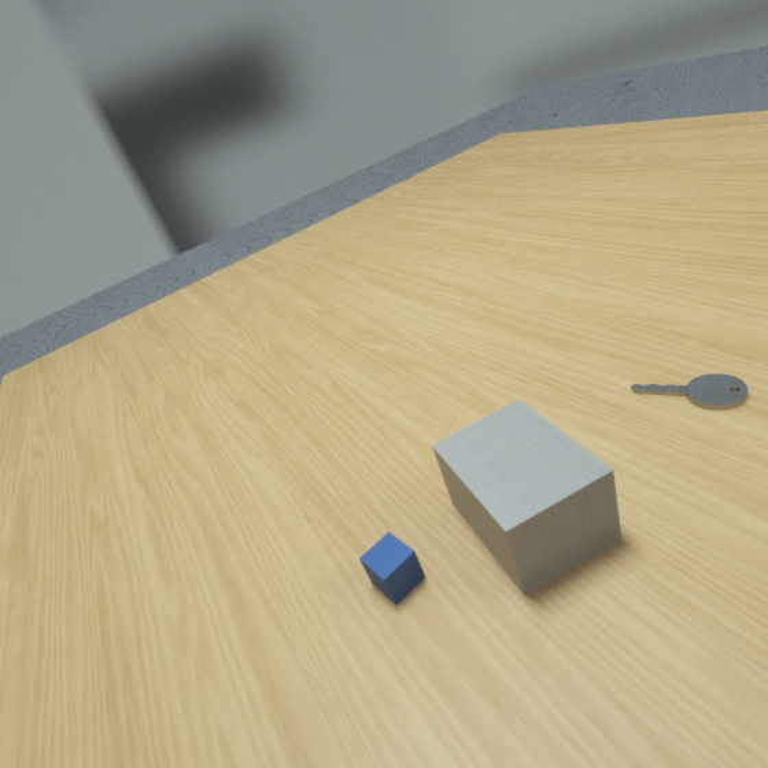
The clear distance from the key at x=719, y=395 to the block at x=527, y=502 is 2.9 inches.
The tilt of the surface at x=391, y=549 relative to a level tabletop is 0 deg.
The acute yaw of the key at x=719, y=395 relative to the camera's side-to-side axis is 12 deg.
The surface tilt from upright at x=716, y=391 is 90 deg.
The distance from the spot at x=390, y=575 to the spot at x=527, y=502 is 2.7 inches.
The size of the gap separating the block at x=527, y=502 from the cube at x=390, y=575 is 1.2 inches.
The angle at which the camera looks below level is 31 deg.
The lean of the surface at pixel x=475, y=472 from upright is 90 deg.
